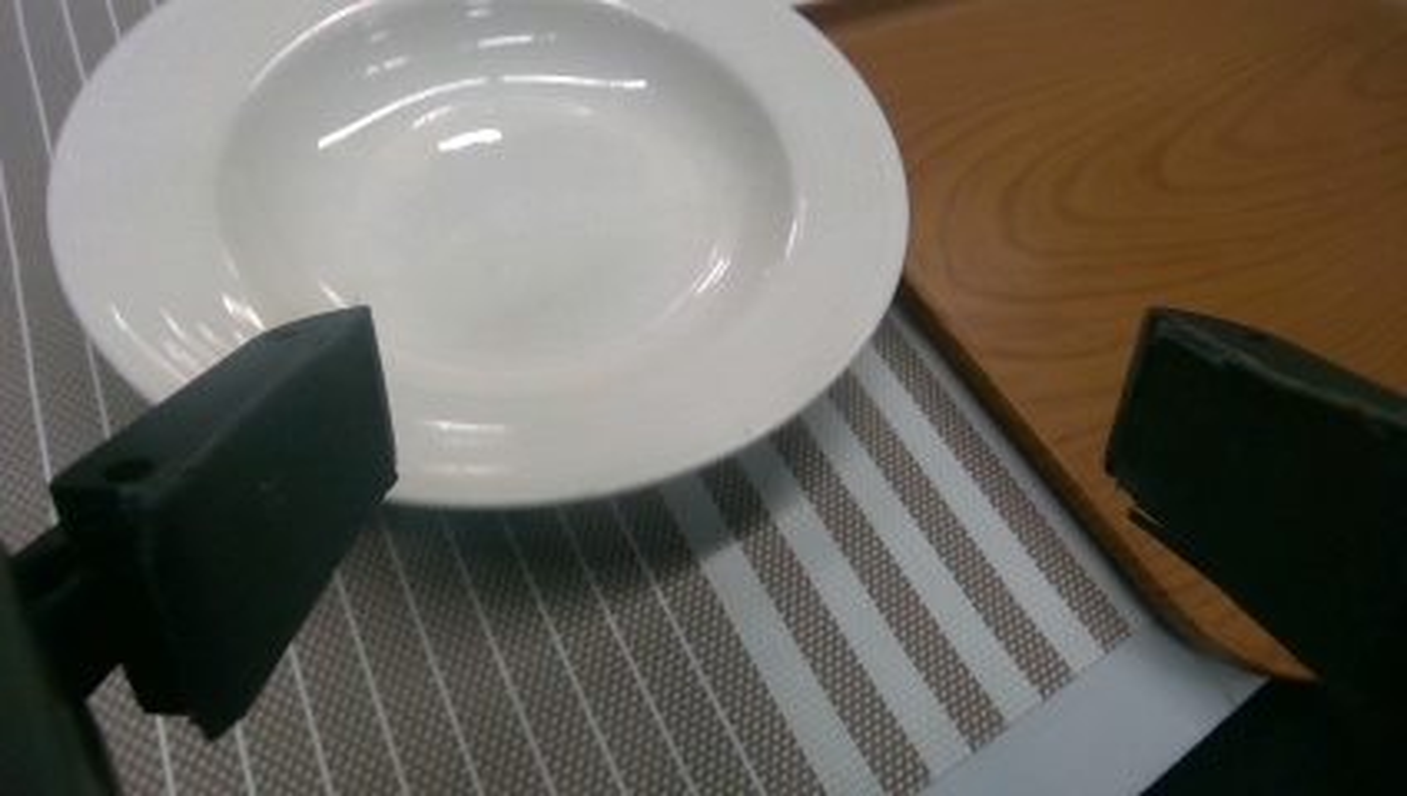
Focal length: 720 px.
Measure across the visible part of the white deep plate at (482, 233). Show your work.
Actual span ≈ 20.0 cm
Opposite edges: (54, 253), (904, 253)
Span in the image = 904 - 54 = 850 px
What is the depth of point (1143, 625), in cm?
18.2
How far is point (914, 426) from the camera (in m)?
0.20
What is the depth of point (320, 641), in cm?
15.5
